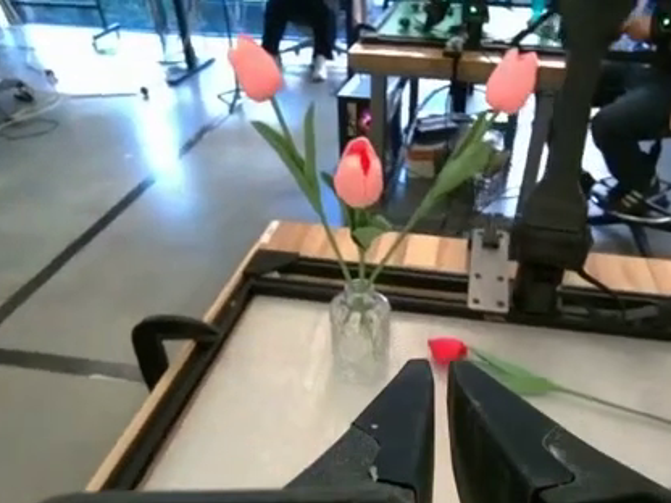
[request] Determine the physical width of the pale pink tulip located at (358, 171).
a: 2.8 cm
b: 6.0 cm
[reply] a
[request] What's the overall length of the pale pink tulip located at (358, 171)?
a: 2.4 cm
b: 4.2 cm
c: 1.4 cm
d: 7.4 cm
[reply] b
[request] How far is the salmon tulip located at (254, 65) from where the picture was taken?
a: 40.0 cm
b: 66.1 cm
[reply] a
